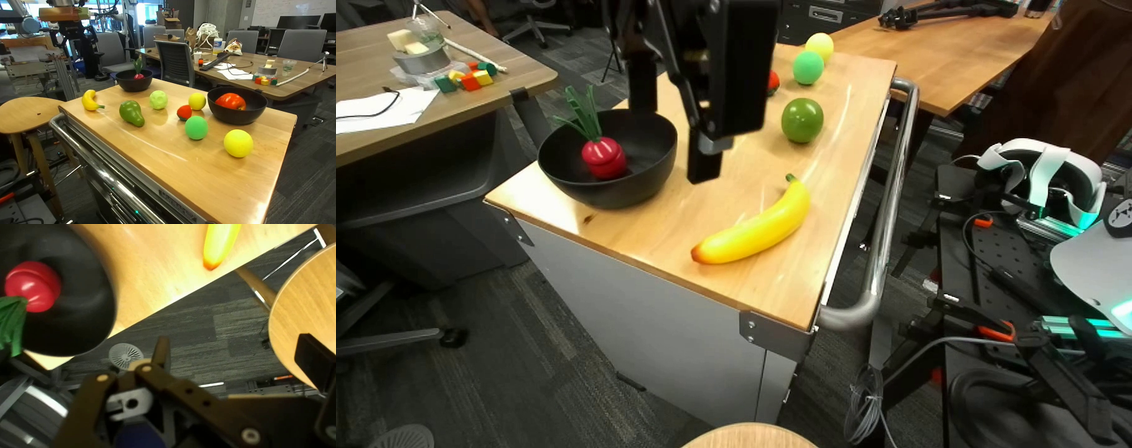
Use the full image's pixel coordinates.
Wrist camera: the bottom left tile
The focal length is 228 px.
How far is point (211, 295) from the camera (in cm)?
131.0
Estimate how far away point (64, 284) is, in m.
0.330
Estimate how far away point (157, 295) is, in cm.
34.1
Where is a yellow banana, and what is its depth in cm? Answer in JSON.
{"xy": [219, 245], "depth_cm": 27.8}
